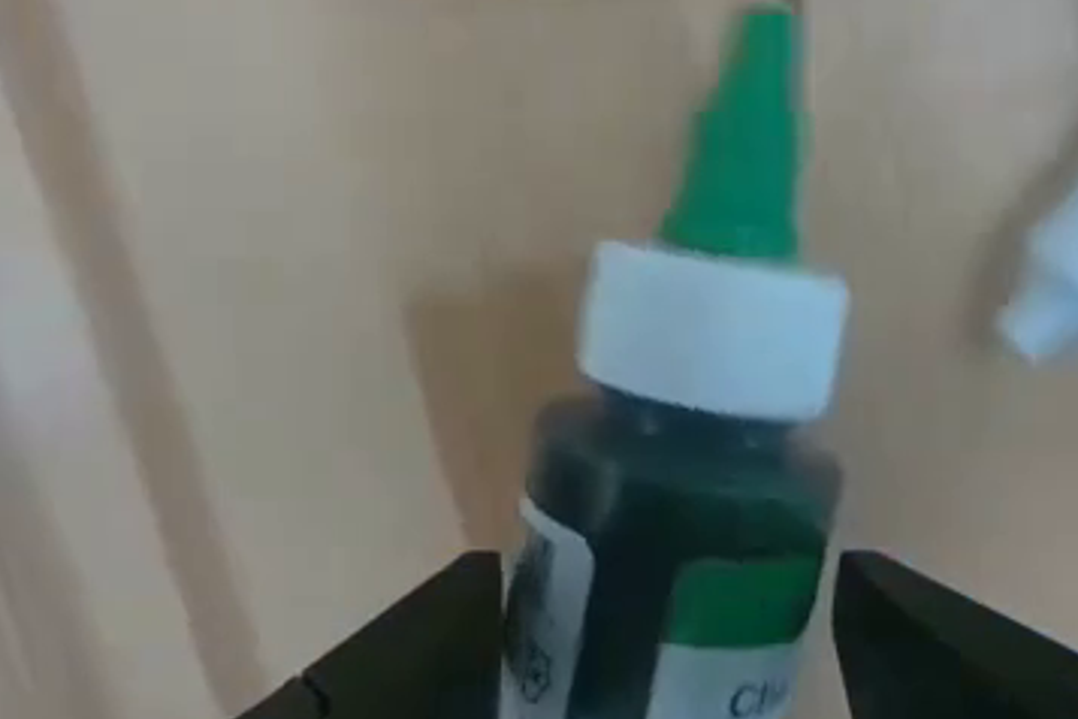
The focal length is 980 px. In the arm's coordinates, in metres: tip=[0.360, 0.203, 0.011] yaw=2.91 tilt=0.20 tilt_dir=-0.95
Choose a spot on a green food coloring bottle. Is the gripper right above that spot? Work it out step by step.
Green food coloring bottle: pixel (665, 596)
Going straight down, the gripper lands at: (671, 585)
Gap right in the picture ≈ 0.000 m
Gap up in the picture ≈ 0.004 m
Picture right, in the arm's axes = (cos(yaw), sin(yaw)) = (cos(2.91), sin(2.91)) = (-0.973, 0.230)
Picture up, in the arm's axes = (-sin(yaw), cos(yaw)) = (-0.230, -0.973)
Move = gap right * picture right + gap up * picture up = 0.000 * (-0.973, 0.230) + 0.004 * (-0.230, -0.973) = (-0.001, -0.004) m
Target = tip + move = (0.360, 0.203) + (-0.001, -0.004) = (0.359, 0.199) m
Length of the move = sqrt((-0.001)^2 + (-0.004)^2) = 0.004 m
Lined up (within 0.02 m)? 0.004 < 0.02, so yes
